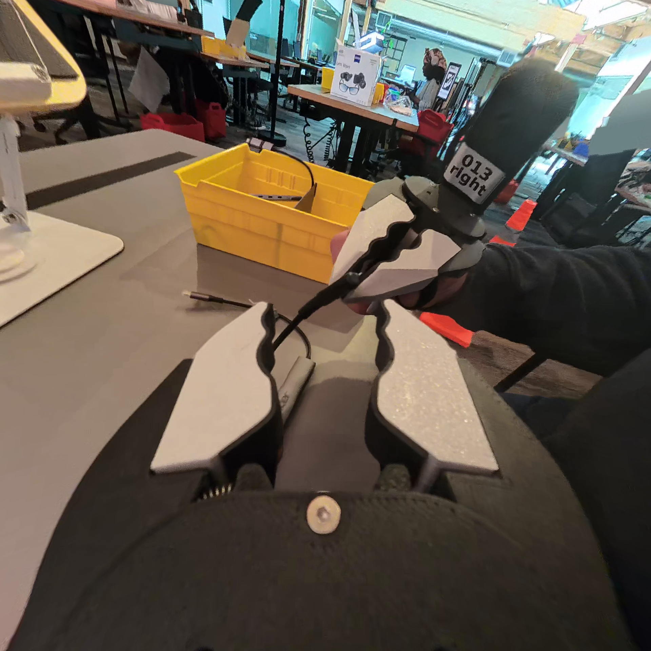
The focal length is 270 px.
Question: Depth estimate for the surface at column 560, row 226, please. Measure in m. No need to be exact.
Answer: 2.1

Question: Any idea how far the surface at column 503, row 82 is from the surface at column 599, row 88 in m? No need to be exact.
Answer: 6.9

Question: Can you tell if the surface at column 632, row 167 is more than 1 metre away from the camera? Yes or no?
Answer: yes

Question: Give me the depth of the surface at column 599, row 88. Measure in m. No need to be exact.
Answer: 4.3

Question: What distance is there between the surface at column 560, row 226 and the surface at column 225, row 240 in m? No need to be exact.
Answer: 2.7

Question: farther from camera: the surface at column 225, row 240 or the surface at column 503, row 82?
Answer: surface at column 225, row 240

